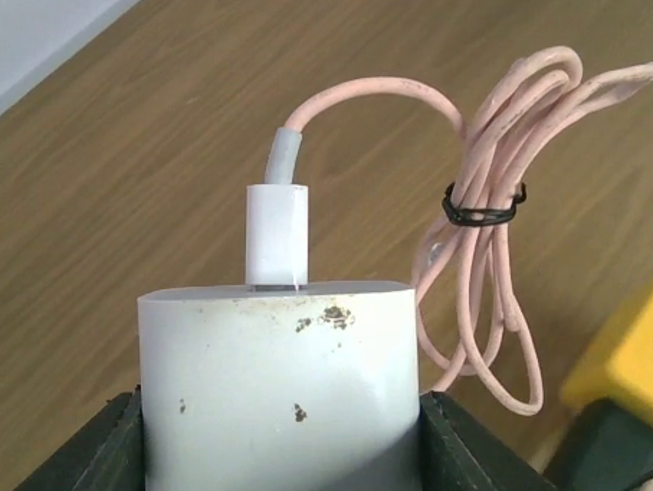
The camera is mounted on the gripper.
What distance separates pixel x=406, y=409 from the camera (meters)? Somewhere near 0.085 meters.
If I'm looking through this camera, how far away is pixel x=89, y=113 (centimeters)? Looks like 39.6 centimeters.
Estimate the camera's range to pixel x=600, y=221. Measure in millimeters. 335 millimeters, roughly.
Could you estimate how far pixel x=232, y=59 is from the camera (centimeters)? Depth: 40.5 centimeters.
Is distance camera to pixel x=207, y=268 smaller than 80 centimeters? Yes
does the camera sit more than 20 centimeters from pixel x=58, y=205 Yes
